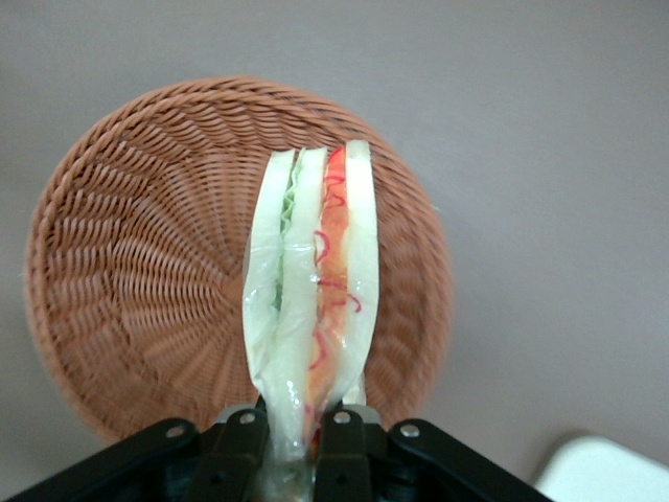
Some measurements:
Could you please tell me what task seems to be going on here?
A gripper seems to be picking up a wrapped sandwich from a wicker basket or placing it there.

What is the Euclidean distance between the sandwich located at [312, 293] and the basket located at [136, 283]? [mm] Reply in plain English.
Somewhere around 230 millimetres.

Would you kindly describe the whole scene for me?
A black gripper reaches in from the bottom of the view and holds a sandwich in clear wrapping over a round, brown wicker basket. The basket rests on a plain grey surface. Part of a white object with a rounded corner shows at the lower right.

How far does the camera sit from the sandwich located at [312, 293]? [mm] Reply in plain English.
Looks like 141 millimetres.

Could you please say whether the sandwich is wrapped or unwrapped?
Wrapped in clear plastic

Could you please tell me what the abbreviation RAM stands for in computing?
Random access memory

